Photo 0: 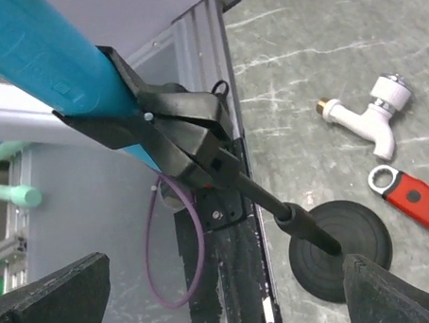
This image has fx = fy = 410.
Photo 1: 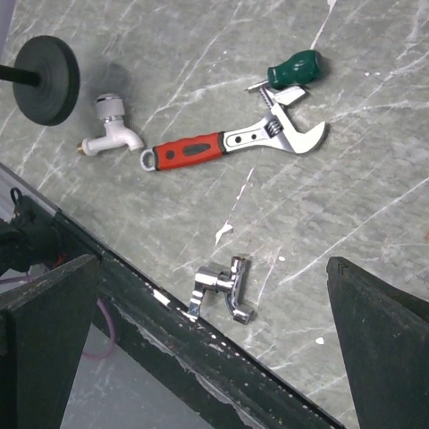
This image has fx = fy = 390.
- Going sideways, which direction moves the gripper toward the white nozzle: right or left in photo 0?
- Right
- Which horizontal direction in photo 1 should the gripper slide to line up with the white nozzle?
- Left
